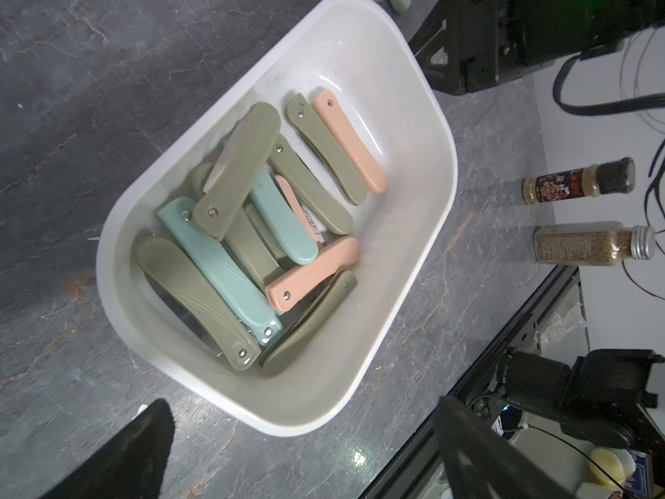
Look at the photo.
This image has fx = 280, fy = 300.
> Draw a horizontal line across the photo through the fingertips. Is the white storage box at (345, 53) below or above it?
above
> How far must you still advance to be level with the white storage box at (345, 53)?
7.6 inches
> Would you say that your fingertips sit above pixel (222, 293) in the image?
no
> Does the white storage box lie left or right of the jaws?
right
